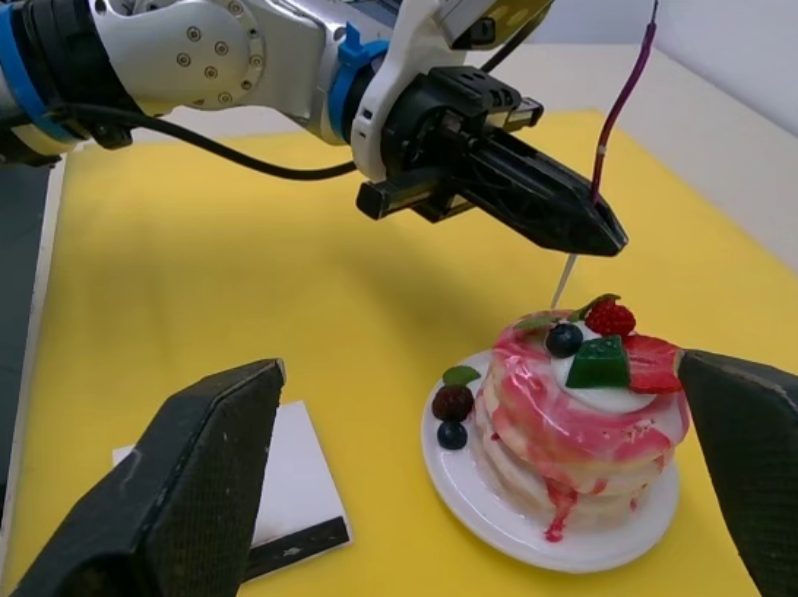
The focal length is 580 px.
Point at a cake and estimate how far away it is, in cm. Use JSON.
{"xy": [582, 418], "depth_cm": 19.8}
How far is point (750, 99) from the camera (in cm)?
73.3
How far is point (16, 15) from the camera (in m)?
0.231
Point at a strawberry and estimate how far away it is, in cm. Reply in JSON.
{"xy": [654, 358], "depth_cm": 20.6}
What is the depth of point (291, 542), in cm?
22.7
